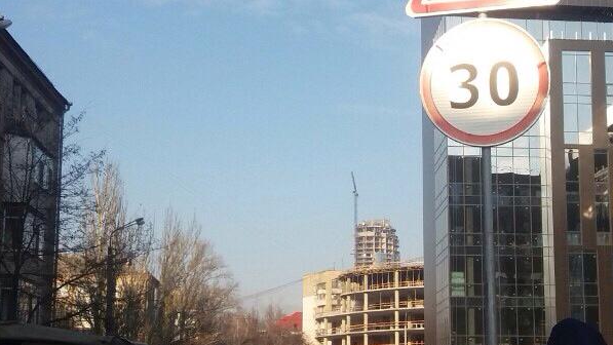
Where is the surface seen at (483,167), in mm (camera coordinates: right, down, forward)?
(884, -25, 5028)

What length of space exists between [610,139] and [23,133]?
37.6 m

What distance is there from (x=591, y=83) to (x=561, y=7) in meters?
5.49

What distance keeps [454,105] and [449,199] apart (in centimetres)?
6084

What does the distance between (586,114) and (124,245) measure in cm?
3369

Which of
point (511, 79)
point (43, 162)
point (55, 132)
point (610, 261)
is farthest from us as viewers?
point (610, 261)

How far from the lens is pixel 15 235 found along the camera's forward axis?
35124 mm

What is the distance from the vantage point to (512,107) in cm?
482

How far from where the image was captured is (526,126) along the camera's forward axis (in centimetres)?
501

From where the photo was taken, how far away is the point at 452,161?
64812mm

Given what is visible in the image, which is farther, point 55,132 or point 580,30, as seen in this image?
point 580,30

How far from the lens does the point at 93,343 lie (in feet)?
30.8

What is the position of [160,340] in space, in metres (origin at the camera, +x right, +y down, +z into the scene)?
(-6.84, 7.99, 49.16)

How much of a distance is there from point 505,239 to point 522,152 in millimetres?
5705

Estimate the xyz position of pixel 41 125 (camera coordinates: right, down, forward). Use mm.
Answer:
(-9476, -1655, 38454)

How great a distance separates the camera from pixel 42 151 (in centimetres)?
3782

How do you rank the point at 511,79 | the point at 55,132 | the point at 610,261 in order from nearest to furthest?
the point at 511,79, the point at 55,132, the point at 610,261

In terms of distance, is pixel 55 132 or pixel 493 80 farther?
pixel 55 132

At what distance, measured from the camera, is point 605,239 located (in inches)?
2441

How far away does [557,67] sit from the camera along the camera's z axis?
62860 mm

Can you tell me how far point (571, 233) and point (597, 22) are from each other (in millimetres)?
13975

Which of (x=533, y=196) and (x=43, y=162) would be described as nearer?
(x=43, y=162)

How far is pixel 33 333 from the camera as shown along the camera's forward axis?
9535 millimetres
